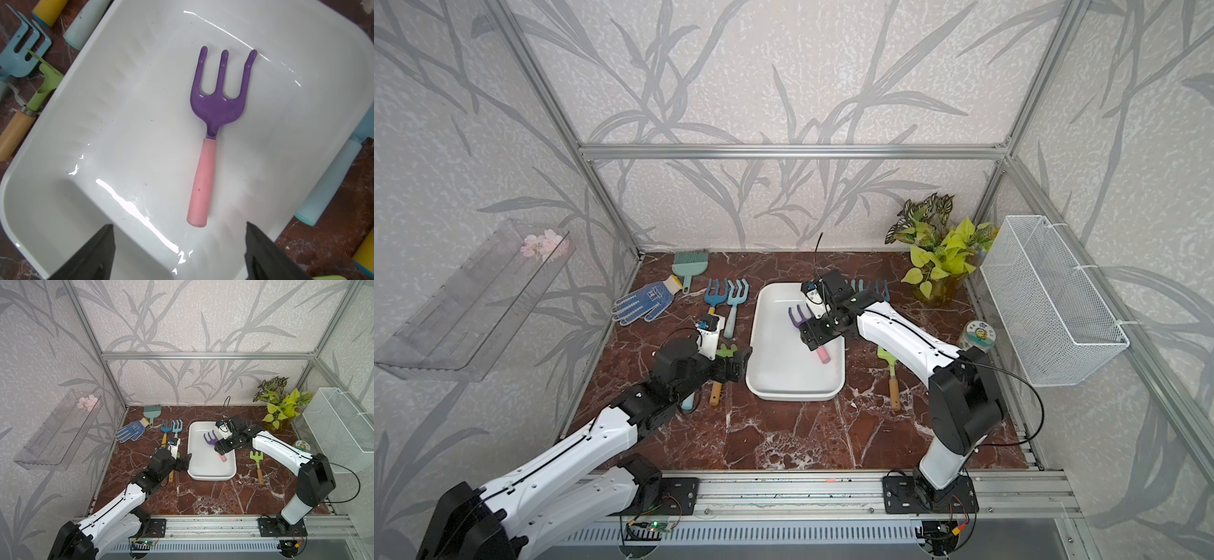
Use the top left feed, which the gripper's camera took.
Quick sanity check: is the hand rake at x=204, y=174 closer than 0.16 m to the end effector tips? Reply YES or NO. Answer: YES.
